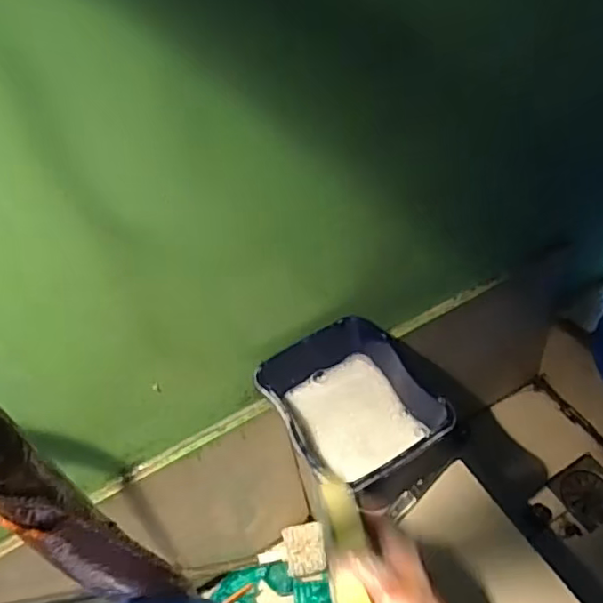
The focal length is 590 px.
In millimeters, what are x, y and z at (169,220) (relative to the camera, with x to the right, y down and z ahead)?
(-117, -72, 546)

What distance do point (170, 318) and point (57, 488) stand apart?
29.8 centimetres

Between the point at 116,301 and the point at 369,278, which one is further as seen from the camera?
the point at 369,278

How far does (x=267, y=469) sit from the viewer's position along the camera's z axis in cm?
100.6

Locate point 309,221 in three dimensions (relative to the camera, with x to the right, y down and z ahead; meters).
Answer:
(0.010, -0.084, 0.634)

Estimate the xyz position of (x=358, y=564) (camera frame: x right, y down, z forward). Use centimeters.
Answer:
(4.3, 19.5, 42.7)

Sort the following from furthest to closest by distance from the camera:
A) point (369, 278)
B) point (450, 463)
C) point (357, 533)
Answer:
point (369, 278) > point (450, 463) > point (357, 533)

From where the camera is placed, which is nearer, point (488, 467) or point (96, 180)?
point (96, 180)

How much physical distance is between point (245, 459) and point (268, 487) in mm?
63

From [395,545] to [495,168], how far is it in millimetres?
527

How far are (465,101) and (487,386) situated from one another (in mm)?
566

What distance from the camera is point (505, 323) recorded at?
0.967 metres

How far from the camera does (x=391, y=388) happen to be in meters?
0.713

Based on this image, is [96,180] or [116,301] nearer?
[96,180]

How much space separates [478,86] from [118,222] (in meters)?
0.435

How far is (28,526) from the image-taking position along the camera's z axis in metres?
0.313

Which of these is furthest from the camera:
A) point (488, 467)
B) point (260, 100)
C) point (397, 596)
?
point (488, 467)

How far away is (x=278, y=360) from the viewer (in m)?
0.718

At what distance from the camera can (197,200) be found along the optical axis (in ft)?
1.817

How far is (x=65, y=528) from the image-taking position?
1.089ft

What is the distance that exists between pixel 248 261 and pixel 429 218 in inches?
9.69

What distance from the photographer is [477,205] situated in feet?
2.565

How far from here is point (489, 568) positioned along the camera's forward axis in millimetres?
572
